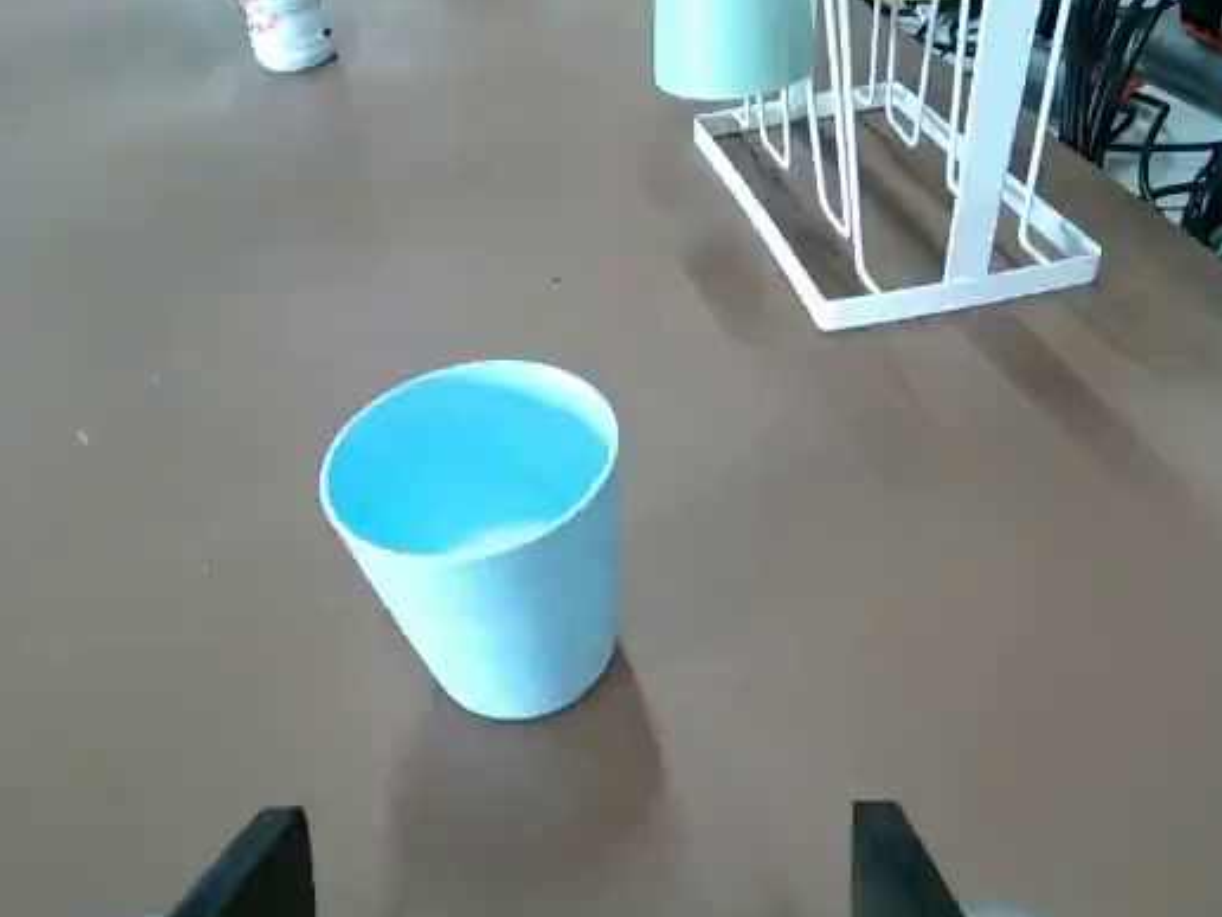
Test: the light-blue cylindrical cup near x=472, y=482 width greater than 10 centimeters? No.
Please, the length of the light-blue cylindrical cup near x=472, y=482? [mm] 99 millimeters.
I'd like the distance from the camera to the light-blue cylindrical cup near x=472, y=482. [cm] 28.9 centimeters.
